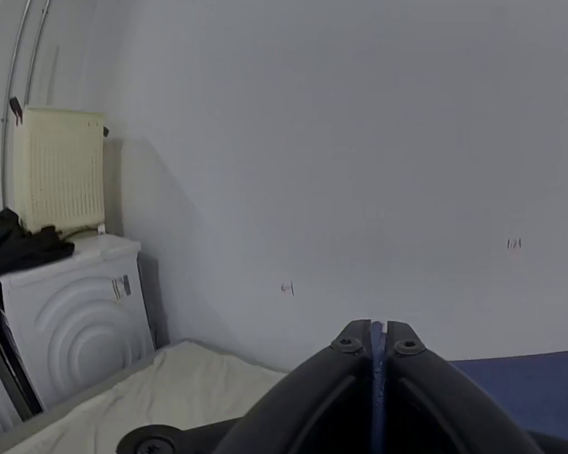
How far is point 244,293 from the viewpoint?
1091 mm

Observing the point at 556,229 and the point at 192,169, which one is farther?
the point at 192,169

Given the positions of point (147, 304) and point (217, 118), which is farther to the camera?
point (147, 304)

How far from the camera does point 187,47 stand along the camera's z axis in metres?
1.077

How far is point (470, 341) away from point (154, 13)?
1.749 metres

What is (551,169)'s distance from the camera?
564 millimetres

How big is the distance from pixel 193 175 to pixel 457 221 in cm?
88.5

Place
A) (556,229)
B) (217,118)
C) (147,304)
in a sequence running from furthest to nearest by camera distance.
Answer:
(147,304) > (217,118) > (556,229)

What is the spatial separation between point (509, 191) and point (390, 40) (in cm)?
51.1

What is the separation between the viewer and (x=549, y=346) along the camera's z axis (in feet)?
2.064

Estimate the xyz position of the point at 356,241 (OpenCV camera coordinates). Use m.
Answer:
(0.195, 0.042, 0.855)

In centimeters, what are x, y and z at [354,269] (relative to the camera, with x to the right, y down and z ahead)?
(19.3, 12.1, 87.2)

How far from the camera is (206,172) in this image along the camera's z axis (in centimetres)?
109.1

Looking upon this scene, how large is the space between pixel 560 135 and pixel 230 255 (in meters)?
1.054

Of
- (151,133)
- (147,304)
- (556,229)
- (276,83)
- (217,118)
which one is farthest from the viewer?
(147,304)

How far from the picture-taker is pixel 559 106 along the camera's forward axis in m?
0.523

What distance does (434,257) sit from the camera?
755 millimetres

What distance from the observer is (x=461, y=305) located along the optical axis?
0.739 m

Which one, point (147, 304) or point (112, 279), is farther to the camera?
point (147, 304)

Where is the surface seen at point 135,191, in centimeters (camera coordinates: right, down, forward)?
(-66.3, -13.2, 133.2)

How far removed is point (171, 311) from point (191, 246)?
350 mm

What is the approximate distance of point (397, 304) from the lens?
827 mm

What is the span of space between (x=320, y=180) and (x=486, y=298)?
560 millimetres
